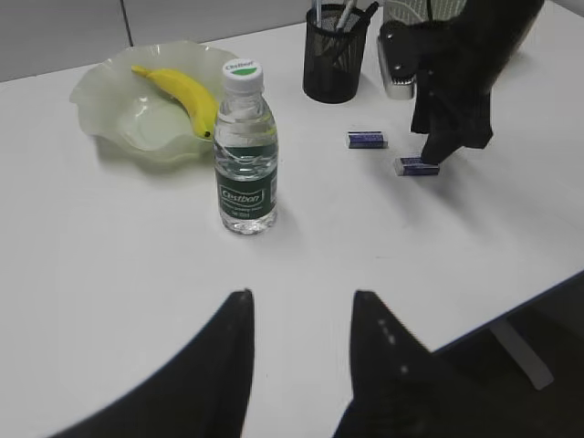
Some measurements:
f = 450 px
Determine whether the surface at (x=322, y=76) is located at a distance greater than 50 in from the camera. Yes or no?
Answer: No.
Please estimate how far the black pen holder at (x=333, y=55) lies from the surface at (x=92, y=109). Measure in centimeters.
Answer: About 29.4 cm.
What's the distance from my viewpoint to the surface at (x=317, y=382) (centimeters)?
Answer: About 35.3 cm.
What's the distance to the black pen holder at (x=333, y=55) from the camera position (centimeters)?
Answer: About 56.3 cm.
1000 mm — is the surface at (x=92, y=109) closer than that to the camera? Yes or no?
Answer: Yes.
